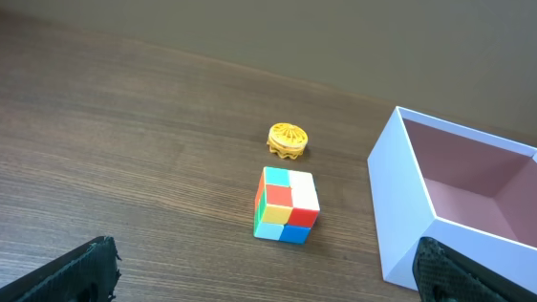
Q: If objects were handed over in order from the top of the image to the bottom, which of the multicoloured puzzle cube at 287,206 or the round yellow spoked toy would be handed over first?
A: The round yellow spoked toy
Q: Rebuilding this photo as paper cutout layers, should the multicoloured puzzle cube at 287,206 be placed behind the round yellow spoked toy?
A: No
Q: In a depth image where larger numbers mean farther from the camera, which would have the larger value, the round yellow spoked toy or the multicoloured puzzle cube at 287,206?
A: The round yellow spoked toy
